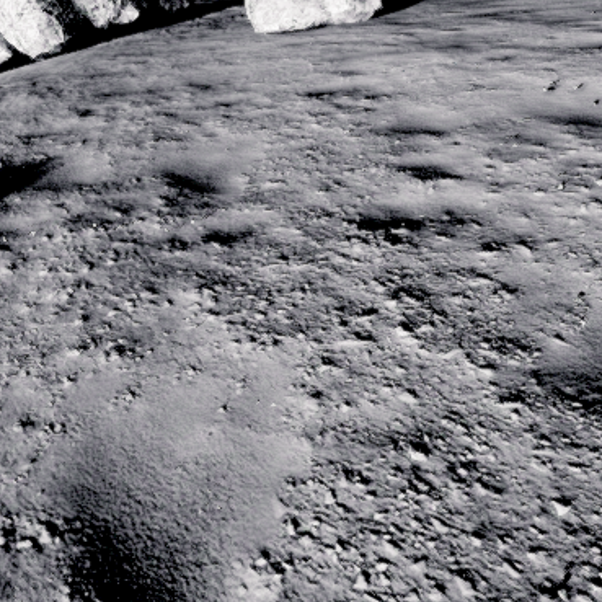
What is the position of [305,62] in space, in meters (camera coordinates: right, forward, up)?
(0.09, 9.35, 4.25)

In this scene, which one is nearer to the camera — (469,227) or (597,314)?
(597,314)

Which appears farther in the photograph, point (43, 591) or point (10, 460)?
point (10, 460)

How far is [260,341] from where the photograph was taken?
3.26m

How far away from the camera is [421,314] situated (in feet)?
10.7

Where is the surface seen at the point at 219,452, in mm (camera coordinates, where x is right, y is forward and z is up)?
(-405, 2602, -757)

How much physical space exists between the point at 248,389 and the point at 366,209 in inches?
86.5

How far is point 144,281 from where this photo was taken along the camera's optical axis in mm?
3990

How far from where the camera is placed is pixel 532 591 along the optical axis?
1.91m

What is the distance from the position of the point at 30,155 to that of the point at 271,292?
491 cm

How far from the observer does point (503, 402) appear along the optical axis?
2.64 metres

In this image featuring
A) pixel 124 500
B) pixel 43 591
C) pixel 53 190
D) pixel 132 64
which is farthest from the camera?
pixel 132 64

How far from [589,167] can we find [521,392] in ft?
9.57

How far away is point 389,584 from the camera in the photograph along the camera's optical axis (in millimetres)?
1993

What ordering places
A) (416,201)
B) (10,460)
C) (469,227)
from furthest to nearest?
(416,201) > (469,227) > (10,460)

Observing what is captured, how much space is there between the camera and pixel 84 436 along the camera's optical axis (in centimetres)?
279

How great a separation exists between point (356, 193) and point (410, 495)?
3.10 metres

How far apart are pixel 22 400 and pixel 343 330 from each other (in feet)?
6.38

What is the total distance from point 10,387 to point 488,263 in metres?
3.19

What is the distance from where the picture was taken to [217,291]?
3.77m

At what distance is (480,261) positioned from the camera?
12.0 ft

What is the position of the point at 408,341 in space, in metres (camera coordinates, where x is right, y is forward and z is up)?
(0.64, 3.09, -0.24)

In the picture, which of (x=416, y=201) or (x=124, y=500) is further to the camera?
(x=416, y=201)
